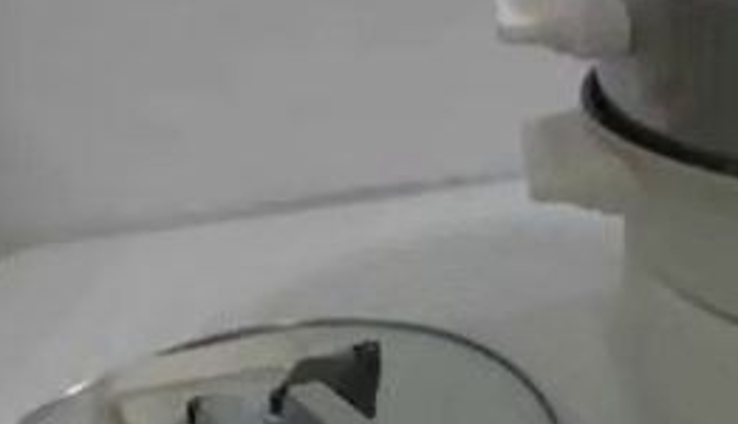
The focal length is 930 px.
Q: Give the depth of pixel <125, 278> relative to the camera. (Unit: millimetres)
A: ~650 mm
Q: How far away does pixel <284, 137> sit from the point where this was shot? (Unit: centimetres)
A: ~70.3 cm
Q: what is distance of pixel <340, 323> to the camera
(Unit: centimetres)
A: ~53.1 cm
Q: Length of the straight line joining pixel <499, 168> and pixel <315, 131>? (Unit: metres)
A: ~0.141 m
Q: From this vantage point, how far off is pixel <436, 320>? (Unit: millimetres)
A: ~524 mm
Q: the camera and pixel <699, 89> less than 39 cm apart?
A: yep
